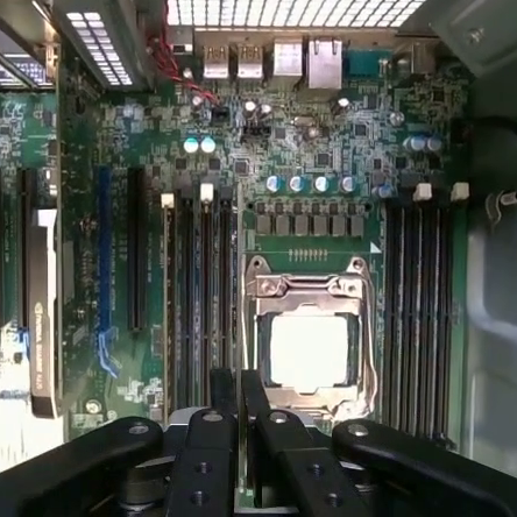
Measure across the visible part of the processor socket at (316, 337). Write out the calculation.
Real span: about 7.1 cm
Opposite edges: (247, 340), (373, 335)
Span in pixels = sqrt((373 - 247)^2 + (340 - 335)^2) = 126 px
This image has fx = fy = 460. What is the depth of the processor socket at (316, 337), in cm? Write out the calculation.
Distance = focal length * real span / span in pixels = 460 * 7.1 / 126 = 25.9 cm
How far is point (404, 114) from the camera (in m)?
0.257
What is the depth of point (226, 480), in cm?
8.0
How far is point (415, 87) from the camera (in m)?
0.256
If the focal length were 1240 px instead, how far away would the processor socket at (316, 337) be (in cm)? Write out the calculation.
Distance = focal length * real span / span in pixels = 1240 * 7.1 / 126 = 69.9 cm
